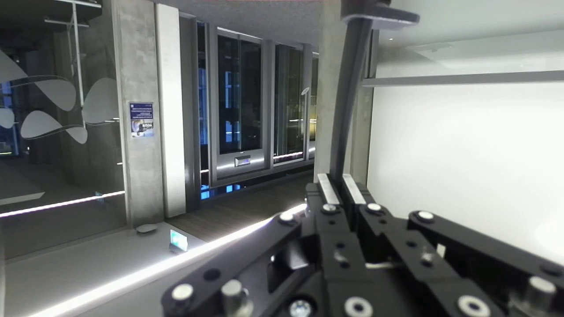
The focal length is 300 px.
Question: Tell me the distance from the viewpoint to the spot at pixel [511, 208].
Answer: 1.586 meters

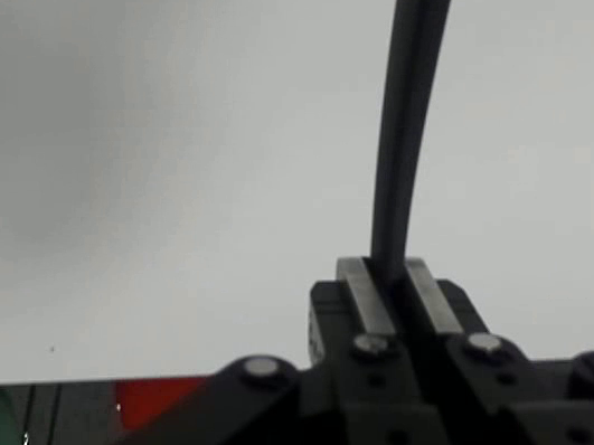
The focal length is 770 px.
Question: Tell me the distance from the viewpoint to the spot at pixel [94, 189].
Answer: 0.474 meters

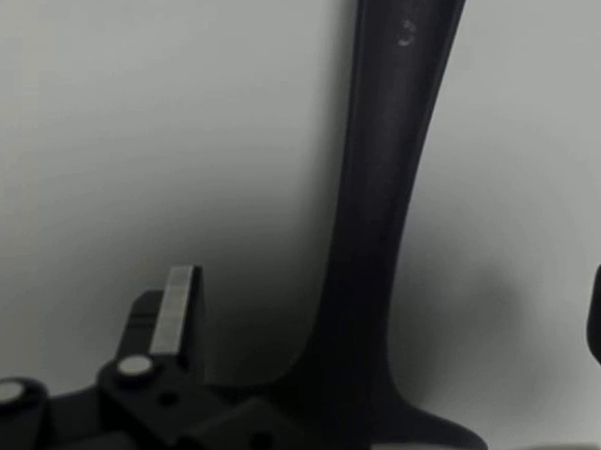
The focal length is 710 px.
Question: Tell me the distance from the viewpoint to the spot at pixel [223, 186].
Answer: 0.204 meters

